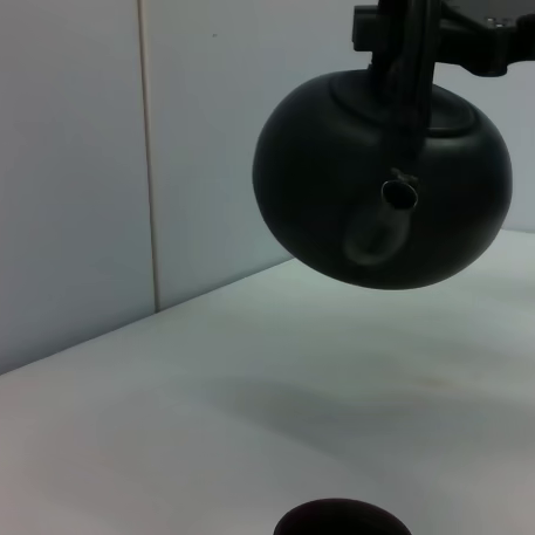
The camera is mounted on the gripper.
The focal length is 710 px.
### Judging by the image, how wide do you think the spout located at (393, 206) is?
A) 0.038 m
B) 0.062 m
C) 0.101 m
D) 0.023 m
D) 0.023 m

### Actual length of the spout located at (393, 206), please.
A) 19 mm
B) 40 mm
B) 40 mm

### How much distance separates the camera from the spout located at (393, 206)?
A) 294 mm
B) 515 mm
A) 294 mm

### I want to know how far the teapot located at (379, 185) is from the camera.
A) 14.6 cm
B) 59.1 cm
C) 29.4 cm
C) 29.4 cm

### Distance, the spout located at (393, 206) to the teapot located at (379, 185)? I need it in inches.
0.4 in

